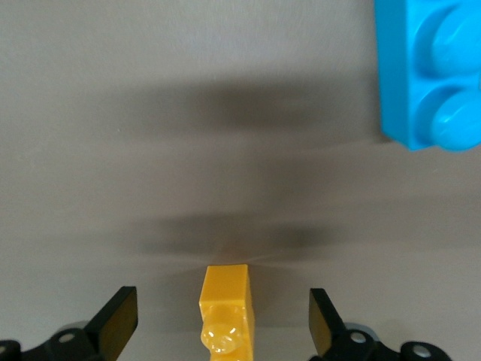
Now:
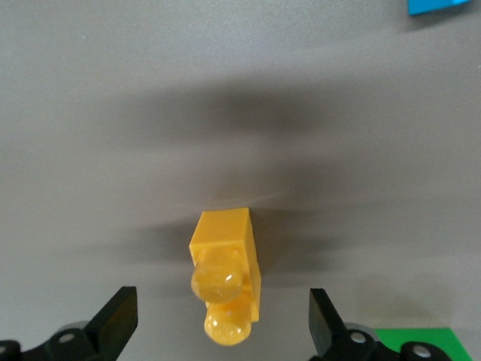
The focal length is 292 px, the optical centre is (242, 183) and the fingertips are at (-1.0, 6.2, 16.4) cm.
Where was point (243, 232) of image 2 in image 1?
[243, 291]
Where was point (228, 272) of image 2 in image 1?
[230, 328]
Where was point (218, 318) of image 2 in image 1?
out of view
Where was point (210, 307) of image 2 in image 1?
[215, 354]
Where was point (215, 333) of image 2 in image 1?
out of view
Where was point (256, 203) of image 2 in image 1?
[253, 261]
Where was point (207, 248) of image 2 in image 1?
[213, 305]
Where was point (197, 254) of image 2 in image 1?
[204, 310]
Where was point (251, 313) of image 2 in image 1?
[247, 358]
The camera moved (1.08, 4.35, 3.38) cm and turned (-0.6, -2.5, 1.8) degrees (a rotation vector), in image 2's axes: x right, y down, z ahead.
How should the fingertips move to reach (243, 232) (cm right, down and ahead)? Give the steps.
In image 1: (243, 291)
Lens distortion: small
With the camera's turn undone = (243, 291) rotated by (0.6, 2.5, -1.8) degrees = (259, 287)
Disparity in y = 287 - 232 = 55 px
Pixels from centre = 287 - 183 = 104 px
Depth = (focal length × move down - pixels from centre × move ahead) / disparity = (292 × 4.35 - 104 × 3.38) / 55 = (1270.2 - 351.52) / 55 = 918.68 / 55 = 16.7 cm
Right of the camera = (x - centre x) × depth / focal length = (243 - 242) × 16.7 / 292 = 0.1 cm
Down from the camera = (y - centre y) × depth / focal length = (232 - 183) × 16.7 / 292 = 2.8 cm
From the fingertips = (right, down, depth) - fingertips = (0.1, 2.8, 16.7) - (-1.0, 6.2, 16.4) = (1.1, -3.4, 0.3) cm
Is that point where the fingertips would close? no
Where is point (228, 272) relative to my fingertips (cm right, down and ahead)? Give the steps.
In image 1: (230, 328)
Lens distortion: small
With the camera's turn undone = (230, 328) rotated by (0.6, 2.5, -1.8) degrees = (247, 324)
Disparity in y = 324 - 272 = 52 px
Pixels from centre = 324 - 183 = 141 px
Depth = (focal length × move down - pixels from centre × move ahead) / disparity = (292 × 4.35 - 141 × 3.38) / 52 = (1270.2 - 476.58) / 52 = 793.62 / 52 = 15.3 cm
Right of the camera = (x - centre x) × depth / focal length = (228 - 242) × 15.3 / 292 = -0.7 cm
Down from the camera = (y - centre y) × depth / focal length = (272 - 183) × 15.3 / 292 = 4.7 cm
From the fingertips = (right, down, depth) - fingertips = (-0.7, 4.7, 15.3) - (-1.0, 6.2, 16.4) = (0.3, -1.5, -1.1) cm
Is that point where the fingertips would close? maybe
